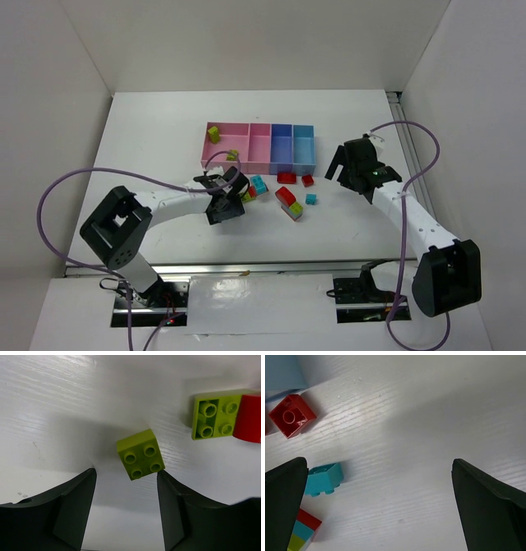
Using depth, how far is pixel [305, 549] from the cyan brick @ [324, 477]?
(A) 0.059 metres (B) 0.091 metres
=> B
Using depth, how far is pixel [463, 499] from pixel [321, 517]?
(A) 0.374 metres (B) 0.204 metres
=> B
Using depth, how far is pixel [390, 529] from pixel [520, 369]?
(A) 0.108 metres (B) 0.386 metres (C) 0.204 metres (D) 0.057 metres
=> C
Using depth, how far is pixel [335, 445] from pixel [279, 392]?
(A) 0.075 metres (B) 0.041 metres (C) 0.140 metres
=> A
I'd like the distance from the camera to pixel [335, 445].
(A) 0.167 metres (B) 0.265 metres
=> B
